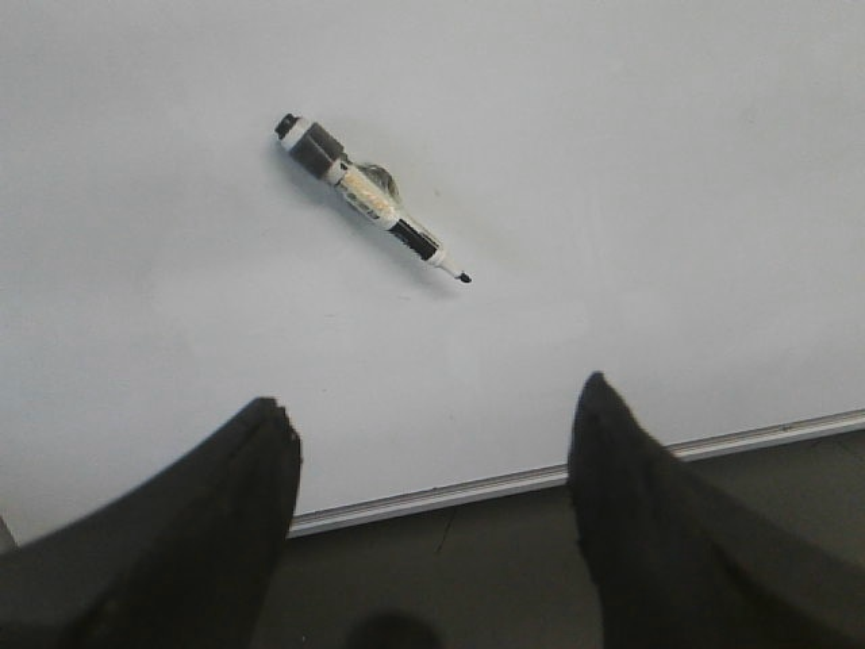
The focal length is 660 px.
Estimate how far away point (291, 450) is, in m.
0.123
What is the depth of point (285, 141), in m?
0.342
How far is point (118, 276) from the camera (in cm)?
38.4
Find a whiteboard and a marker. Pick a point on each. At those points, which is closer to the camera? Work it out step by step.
Whiteboard: pixel (638, 172), depth ≈ 39.5 cm
Marker: pixel (368, 188), depth ≈ 35.7 cm
Compare the depths: 35.7 < 39.5
Closer to the camera: marker
